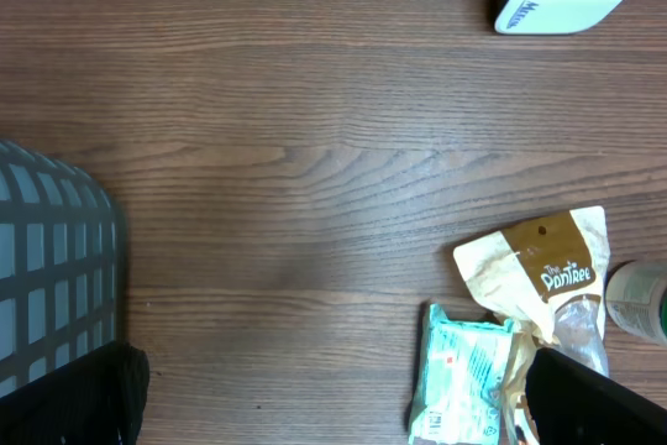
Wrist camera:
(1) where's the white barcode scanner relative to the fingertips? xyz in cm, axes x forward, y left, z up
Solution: (22.4, -18.8, 19.8)
